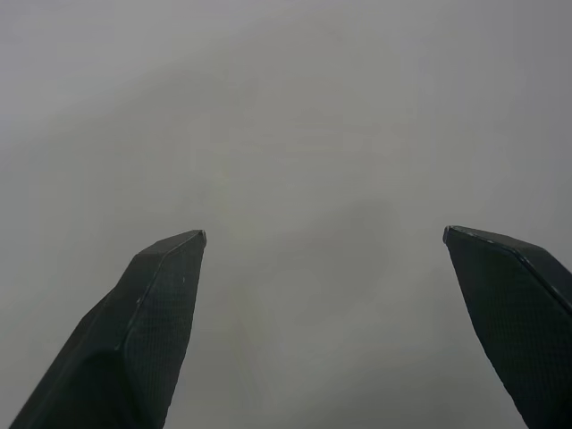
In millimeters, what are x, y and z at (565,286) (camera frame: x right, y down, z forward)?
(50, 13, 62)

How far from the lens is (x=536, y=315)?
64 mm

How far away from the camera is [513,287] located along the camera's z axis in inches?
2.76

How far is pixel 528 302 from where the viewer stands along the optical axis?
0.217ft

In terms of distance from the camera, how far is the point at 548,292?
0.062m

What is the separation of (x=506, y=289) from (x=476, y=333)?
0.051 feet

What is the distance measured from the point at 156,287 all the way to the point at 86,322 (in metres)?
0.013

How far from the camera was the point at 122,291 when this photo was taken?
2.52 inches

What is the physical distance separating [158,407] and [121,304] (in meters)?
0.022

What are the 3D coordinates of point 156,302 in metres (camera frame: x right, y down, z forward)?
(-0.024, 0.016, 0.066)

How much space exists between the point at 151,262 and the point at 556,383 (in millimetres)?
76

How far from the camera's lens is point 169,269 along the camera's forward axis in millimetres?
73

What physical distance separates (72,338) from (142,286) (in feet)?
0.045

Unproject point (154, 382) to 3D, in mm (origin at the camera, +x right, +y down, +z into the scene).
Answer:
(-24, 31, 64)

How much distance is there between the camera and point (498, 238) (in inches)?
3.26

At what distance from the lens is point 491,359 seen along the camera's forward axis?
76 millimetres

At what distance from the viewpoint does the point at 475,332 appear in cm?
8.2
